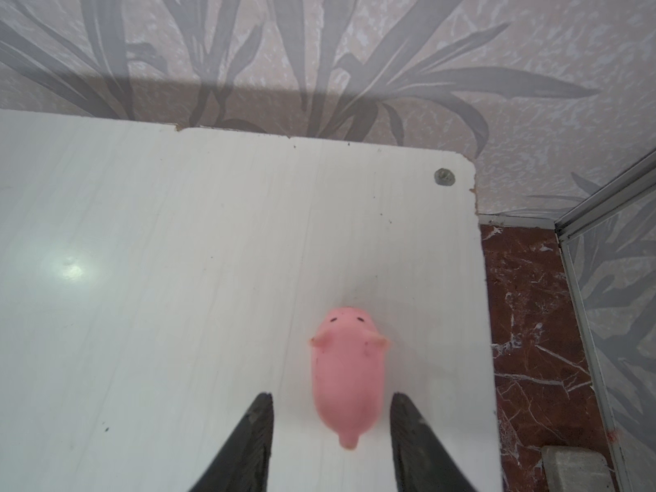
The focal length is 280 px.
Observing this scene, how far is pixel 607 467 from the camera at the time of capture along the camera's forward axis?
36.4 cm

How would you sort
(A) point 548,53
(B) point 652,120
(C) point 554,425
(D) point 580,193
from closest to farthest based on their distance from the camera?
(A) point 548,53 → (B) point 652,120 → (C) point 554,425 → (D) point 580,193

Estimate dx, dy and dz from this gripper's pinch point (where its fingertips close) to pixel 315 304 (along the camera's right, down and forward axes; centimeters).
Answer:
(-0.5, -2.3, 4.6)

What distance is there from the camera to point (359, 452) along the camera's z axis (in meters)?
0.116

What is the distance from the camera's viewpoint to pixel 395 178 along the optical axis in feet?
0.552

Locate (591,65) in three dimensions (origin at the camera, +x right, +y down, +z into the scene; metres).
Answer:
(0.295, -0.189, 0.313)

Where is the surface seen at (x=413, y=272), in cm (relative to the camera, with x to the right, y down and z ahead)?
(4.5, 1.3, 14.6)

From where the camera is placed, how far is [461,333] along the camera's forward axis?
0.436 feet

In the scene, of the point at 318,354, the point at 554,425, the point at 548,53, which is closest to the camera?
the point at 318,354

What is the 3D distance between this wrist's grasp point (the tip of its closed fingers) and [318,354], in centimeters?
2.0

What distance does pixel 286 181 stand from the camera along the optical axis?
0.557 ft

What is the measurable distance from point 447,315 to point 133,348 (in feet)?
0.505

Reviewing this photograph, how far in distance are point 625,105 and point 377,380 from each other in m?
0.477

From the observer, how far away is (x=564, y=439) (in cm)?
40.6

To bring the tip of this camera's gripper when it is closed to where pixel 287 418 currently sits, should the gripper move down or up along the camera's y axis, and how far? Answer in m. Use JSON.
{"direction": "down", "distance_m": 0.020}

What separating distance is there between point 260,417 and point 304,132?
0.415 m

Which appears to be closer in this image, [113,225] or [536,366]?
[113,225]

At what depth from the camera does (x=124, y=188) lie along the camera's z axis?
0.171m

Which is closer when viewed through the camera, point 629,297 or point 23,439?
point 23,439

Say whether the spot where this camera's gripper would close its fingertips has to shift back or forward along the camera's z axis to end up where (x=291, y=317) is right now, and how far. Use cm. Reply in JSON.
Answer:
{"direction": "forward", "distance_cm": 4.4}

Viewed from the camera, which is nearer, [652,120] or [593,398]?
[652,120]

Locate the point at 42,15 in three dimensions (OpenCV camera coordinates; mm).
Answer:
(-326, -247, 318)

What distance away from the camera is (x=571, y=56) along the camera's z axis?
1.007 feet

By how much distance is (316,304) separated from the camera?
14.1 centimetres

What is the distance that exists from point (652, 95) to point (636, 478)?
505 millimetres

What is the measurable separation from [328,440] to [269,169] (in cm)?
13.9

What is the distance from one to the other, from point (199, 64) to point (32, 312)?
32.7cm
